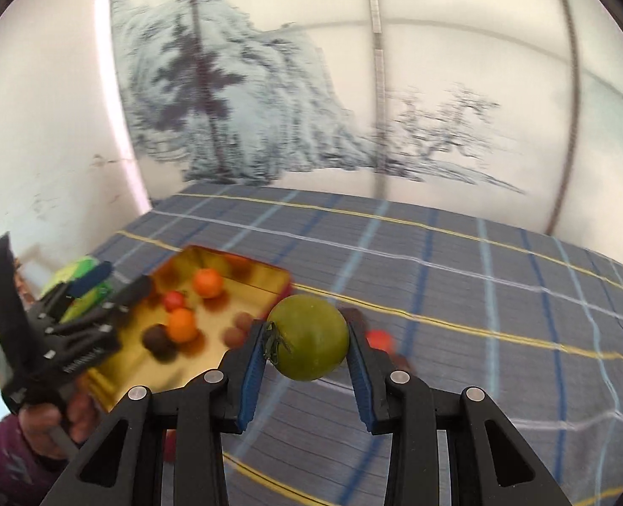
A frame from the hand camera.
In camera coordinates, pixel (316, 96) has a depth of 56.4 centimetres.
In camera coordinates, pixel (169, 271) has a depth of 31.8 centimetres.
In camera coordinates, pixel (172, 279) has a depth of 32.6 centimetres.
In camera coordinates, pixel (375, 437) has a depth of 17.3 centimetres.
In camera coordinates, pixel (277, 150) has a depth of 68.8 centimetres.
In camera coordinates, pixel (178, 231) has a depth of 49.1 centimetres.
